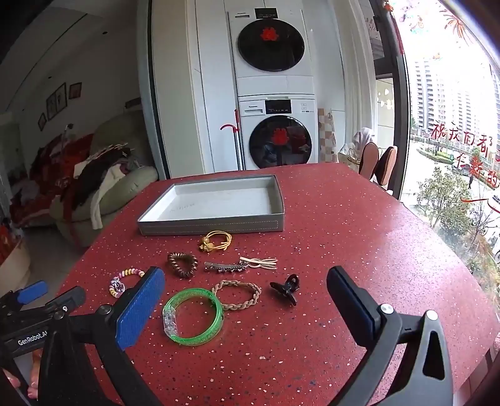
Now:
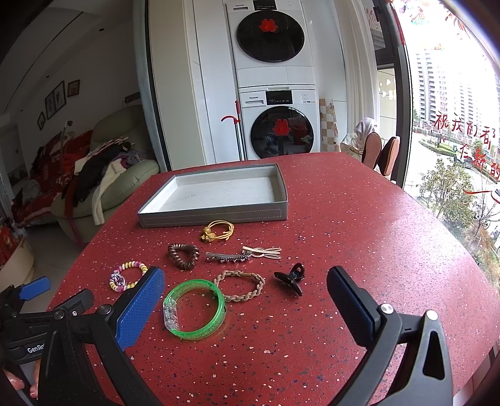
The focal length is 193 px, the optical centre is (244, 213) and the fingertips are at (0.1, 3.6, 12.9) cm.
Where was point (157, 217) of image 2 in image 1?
[157, 226]
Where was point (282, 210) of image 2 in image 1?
[279, 222]
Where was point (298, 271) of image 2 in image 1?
[293, 281]
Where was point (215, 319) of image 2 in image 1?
[213, 327]
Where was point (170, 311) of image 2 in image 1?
[169, 318]
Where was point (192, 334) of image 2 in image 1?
[191, 341]
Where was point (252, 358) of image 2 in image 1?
[248, 363]
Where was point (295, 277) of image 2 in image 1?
[290, 287]
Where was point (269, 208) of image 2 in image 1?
[267, 219]
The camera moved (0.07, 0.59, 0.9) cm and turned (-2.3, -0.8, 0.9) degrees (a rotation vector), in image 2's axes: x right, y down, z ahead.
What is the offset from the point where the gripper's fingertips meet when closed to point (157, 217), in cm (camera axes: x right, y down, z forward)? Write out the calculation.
In image 1: (157, 226)
Lens distortion: small
With the camera's turn undone = (157, 226) rotated by (2.3, 0.8, -0.9) degrees = (161, 220)
Parallax in x = 161 - 157 = 4 px, too small to triangulate
Estimated depth ~ 33.6 cm
Right of the camera ~ -16.3 cm
Down from the camera ~ 0.8 cm
Offset = (right, down, depth) - fingertips = (-16.3, 0.8, 33.6) - (0.1, 3.6, 12.9) = (-16.4, -2.8, 20.7) cm
Between the fingers? no
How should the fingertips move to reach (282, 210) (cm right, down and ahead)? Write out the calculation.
In image 1: (279, 222)
Lens distortion: small
With the camera's turn undone = (279, 222) rotated by (2.3, 0.8, -0.9) degrees = (282, 214)
Parallax in y = 214 - 210 = 4 px, too small to triangulate
Estimated depth ~ 31.5 cm
Right of the camera = (x - centre x) * depth / focal length = (282 - 244) * 31.5 / 193 = 6.2 cm
Down from the camera = (y - centre y) * depth / focal length = (210 - 213) * 31.5 / 193 = -0.5 cm
Offset = (right, down, depth) - fingertips = (6.2, -0.5, 31.5) - (0.1, 3.6, 12.9) = (6.1, -4.1, 18.6) cm
Between the fingers? no
